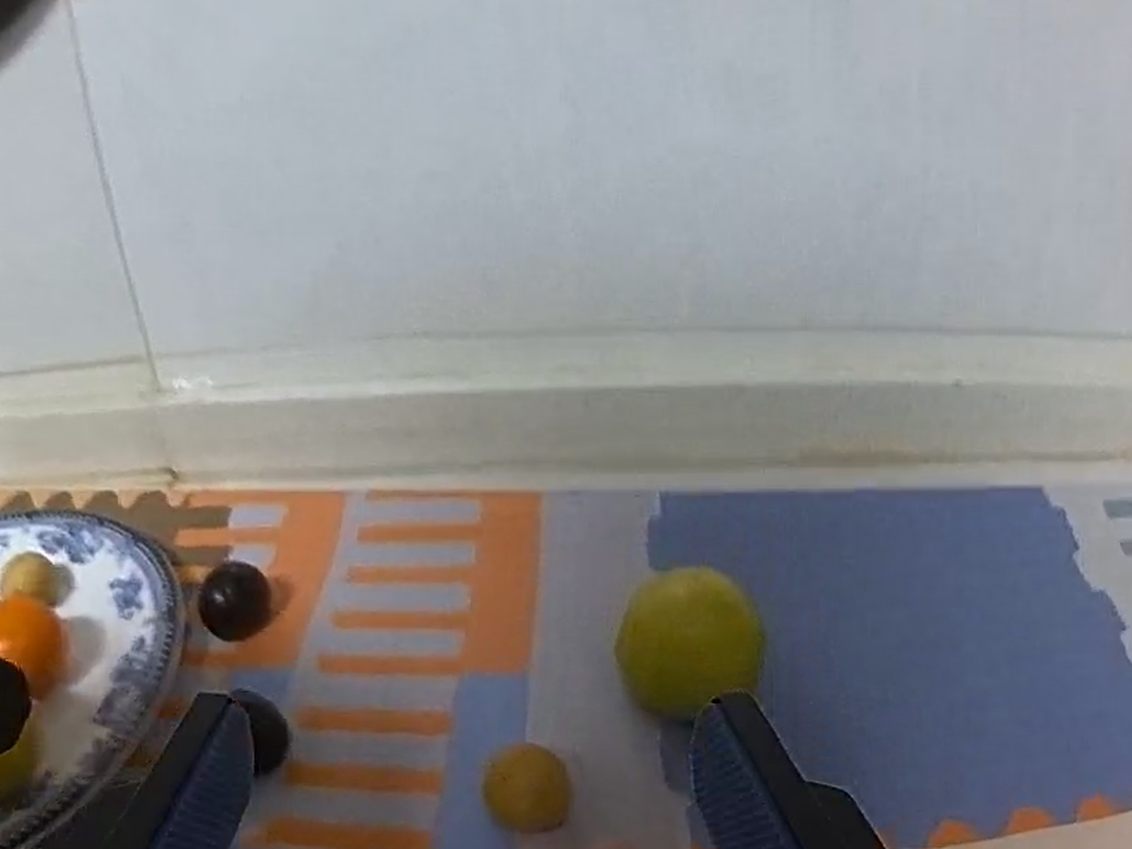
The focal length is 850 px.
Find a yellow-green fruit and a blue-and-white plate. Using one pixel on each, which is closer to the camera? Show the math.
Yellow-green fruit: at (691, 632), depth ~ 24.6 cm
Blue-and-white plate: at (118, 607), depth ~ 32.2 cm
Compare the depths: 24.6 < 32.2
Closer: yellow-green fruit
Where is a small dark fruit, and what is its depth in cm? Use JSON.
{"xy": [234, 595], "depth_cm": 30.8}
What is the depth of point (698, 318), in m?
0.360
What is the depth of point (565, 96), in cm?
31.2
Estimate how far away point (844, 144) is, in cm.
30.8
